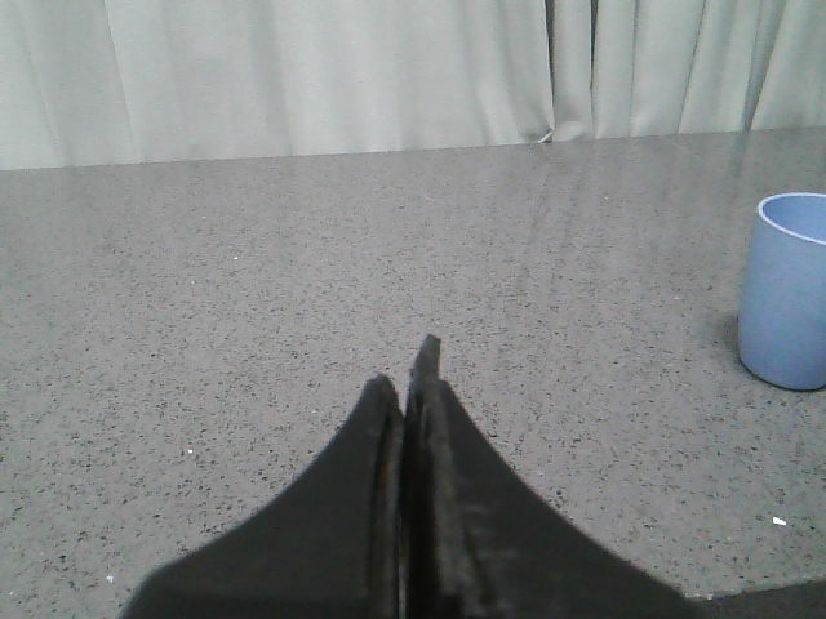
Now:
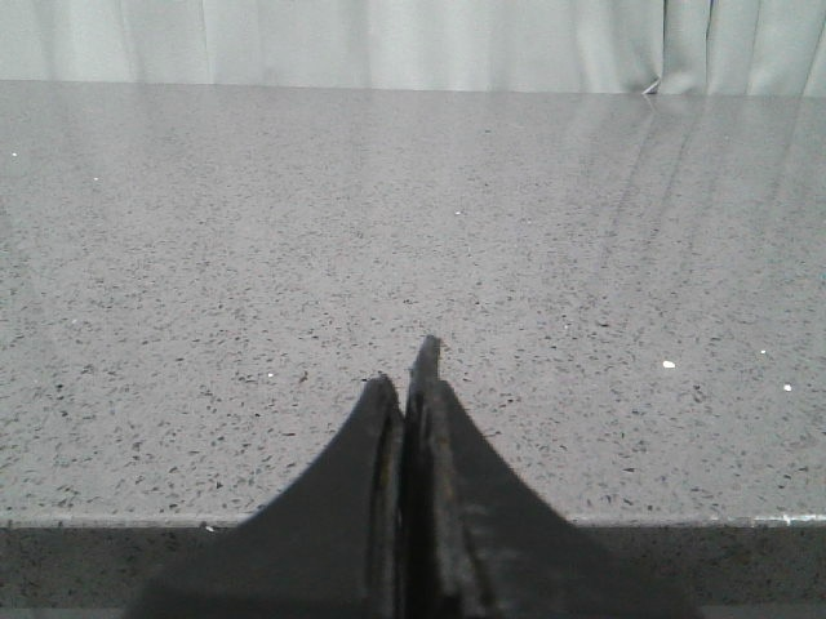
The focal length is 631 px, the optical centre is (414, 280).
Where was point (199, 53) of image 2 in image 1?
[124, 135]
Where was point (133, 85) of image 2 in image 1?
[61, 170]
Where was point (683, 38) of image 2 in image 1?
[570, 93]
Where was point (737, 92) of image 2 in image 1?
[621, 135]
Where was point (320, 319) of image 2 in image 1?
[265, 455]
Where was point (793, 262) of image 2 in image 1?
[643, 347]
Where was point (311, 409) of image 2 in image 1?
hidden
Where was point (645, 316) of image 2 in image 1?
[525, 421]
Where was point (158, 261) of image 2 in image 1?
[119, 404]
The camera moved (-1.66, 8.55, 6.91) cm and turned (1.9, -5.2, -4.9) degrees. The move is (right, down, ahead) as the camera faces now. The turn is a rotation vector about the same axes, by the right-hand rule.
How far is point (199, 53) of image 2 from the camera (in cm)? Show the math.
In image 1: (124, 135)
Lens distortion: small
With the camera's turn undone = (124, 135) rotated by (-1.9, 5.2, 4.9) degrees = (204, 141)
Disparity in y = 141 - 53 = 88 px
Pixels from centre = 141 - 280 = -139 px
Depth = (focal length * move down - pixels from centre * move ahead) / disparity = (631 * 8.55 - (-139) * 6.91) / 88 = (5395.05 - (-960.49)) / 88 = 6355.54 / 88 = 72.2 cm
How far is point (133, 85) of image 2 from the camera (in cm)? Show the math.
In image 1: (61, 170)
Lens distortion: small
With the camera's turn undone = (61, 170) rotated by (-1.9, 5.2, 4.9) degrees = (144, 170)
Disparity in y = 170 - 85 = 85 px
Pixels from centre = 170 - 280 = -110 px
Depth = (focal length * move down - pixels from centre * move ahead) / disparity = (631 * 8.55 - (-110) * 6.91) / 85 = (5395.05 - (-760.1)) / 85 = 6155.15 / 85 = 72.4 cm
